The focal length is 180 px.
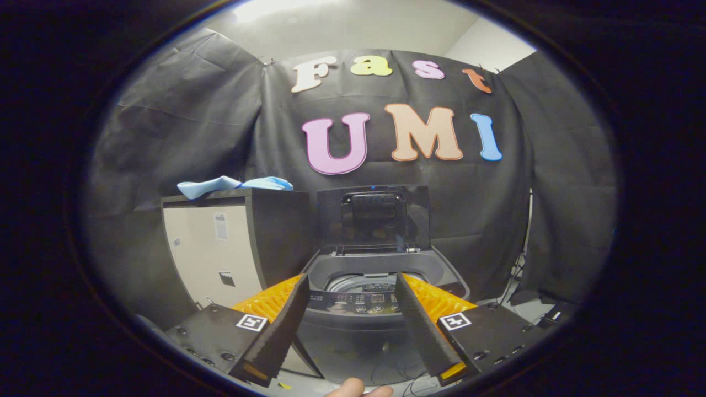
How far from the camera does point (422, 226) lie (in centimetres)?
60.7

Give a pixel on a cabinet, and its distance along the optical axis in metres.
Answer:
(231, 248), 0.300 metres

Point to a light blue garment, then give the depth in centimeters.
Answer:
[234,185], 31.4 centimeters

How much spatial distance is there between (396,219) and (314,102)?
0.82m

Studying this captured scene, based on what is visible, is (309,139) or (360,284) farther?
(309,139)

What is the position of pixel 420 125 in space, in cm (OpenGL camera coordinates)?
(31.3, 45.7, -77.7)

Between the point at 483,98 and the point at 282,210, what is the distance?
1.34 m

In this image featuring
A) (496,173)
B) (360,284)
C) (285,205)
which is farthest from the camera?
(496,173)

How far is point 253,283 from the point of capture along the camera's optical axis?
303mm

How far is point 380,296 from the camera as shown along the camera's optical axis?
13.48 inches

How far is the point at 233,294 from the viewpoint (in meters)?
0.31

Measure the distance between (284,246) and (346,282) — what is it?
30.1cm

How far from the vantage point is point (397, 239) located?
0.61 m

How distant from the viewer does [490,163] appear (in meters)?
0.77

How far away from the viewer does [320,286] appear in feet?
1.66

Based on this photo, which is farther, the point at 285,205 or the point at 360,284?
the point at 360,284

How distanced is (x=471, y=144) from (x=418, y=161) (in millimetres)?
352

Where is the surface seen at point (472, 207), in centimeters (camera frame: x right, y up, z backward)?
(59.1, -1.1, -79.2)

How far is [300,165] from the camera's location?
842mm

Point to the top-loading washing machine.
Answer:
[380, 309]
